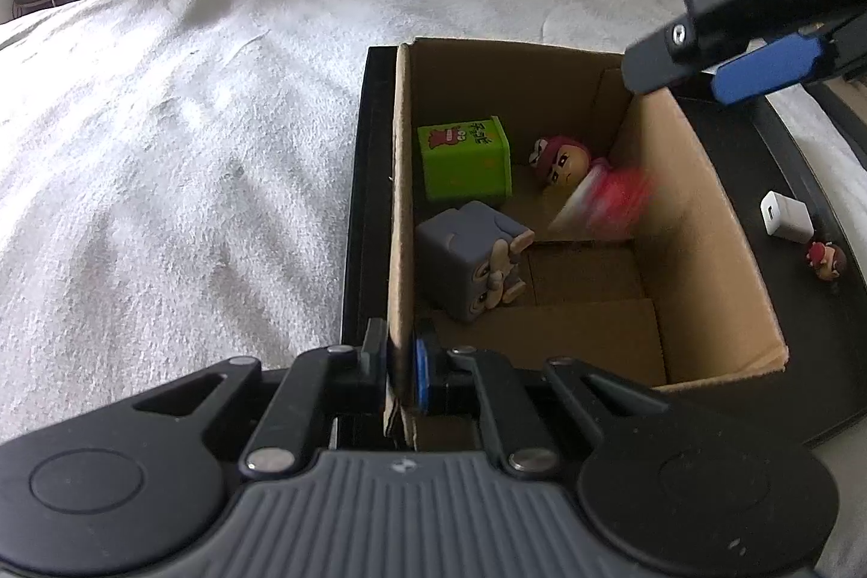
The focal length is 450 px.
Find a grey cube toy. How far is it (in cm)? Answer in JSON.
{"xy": [472, 260], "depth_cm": 18.9}
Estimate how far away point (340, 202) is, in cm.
28.0
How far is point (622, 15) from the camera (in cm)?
48.9
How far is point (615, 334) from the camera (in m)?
0.200
